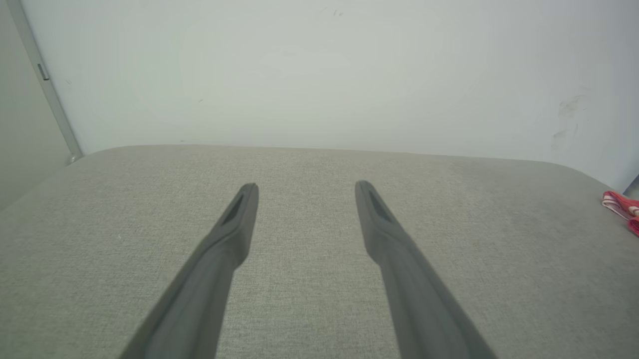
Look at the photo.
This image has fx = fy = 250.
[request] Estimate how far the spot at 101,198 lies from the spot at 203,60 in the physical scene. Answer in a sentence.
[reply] It's about 384 millimetres.
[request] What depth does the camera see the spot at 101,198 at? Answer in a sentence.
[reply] The depth is 318 millimetres.
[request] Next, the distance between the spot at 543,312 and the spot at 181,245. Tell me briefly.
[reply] Looks like 373 millimetres.
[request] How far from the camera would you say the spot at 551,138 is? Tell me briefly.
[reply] Depth: 740 millimetres.
